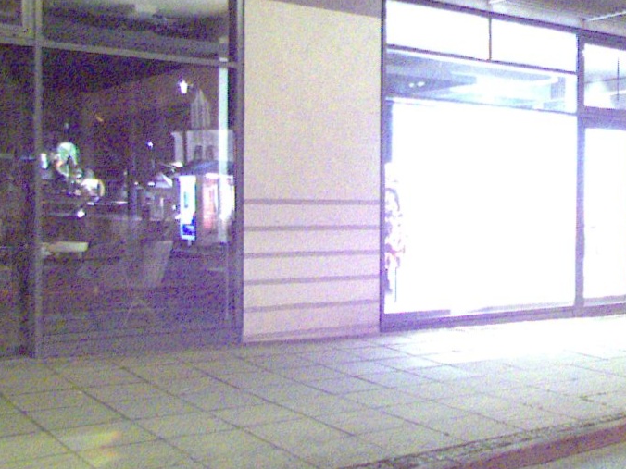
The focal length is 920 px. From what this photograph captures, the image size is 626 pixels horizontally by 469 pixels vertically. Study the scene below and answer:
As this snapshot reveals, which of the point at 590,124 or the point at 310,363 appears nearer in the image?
the point at 310,363

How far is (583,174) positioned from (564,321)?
75.2 inches

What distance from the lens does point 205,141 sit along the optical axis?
11.8m

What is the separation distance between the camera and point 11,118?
14706 mm

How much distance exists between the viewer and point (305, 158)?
361 inches

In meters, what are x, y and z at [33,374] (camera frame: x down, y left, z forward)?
(1.00, 2.05, 7.18)

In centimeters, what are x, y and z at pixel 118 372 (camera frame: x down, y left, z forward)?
(102, 147, 732)

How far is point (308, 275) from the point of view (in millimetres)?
9245

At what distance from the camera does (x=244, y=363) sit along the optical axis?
25.8 ft

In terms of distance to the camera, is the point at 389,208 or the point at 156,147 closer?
the point at 389,208

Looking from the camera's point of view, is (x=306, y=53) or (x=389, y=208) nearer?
(x=306, y=53)

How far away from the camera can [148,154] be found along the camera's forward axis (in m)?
13.2

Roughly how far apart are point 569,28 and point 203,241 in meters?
5.27

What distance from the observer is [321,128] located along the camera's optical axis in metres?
9.26

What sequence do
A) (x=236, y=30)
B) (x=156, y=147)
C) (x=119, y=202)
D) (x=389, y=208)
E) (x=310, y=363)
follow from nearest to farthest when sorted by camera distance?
(x=310, y=363)
(x=236, y=30)
(x=389, y=208)
(x=156, y=147)
(x=119, y=202)

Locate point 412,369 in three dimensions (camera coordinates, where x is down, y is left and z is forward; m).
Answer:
(1.09, -0.84, 7.72)

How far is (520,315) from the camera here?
422 inches

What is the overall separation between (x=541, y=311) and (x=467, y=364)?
3.33m

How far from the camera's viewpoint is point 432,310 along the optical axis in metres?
10.2

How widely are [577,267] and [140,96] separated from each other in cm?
666

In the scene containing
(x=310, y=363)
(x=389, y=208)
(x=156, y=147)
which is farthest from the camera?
(x=156, y=147)

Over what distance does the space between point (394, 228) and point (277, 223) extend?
5.66ft

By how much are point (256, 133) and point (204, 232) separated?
3150 mm
